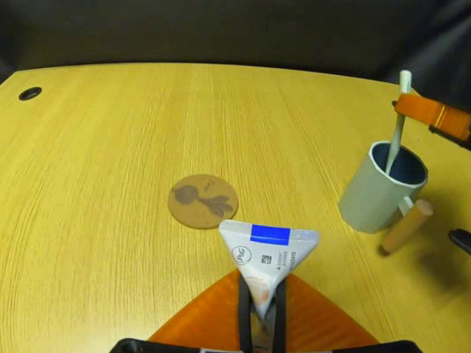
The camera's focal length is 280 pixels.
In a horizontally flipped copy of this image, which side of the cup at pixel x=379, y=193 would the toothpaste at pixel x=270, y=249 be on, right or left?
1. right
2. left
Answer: 1.
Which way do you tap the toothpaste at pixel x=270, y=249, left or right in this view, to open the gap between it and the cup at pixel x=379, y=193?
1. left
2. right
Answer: 1.
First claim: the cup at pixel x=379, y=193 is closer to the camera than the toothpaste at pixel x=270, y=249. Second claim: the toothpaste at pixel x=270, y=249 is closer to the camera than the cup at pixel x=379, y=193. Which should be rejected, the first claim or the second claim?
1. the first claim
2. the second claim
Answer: 1.
